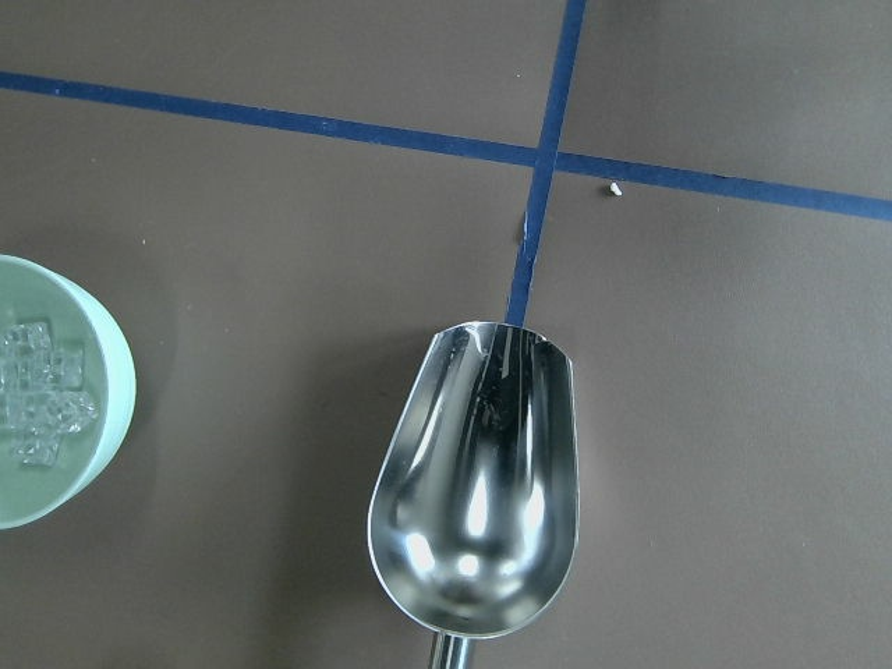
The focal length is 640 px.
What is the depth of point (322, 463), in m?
0.350
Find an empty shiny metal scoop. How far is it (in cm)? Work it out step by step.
Location: (474, 482)
Endpoints: (437, 632), (536, 334)
Apparent span = √((536 - 437)² + (632 - 334)²) = 314 px
Actual span ≈ 14.7 cm
Depth = focal length × actual span / apparent span = 640 × 14.7 / 314 = 30.0 cm
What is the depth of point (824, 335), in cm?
32.1
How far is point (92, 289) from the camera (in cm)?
36.9
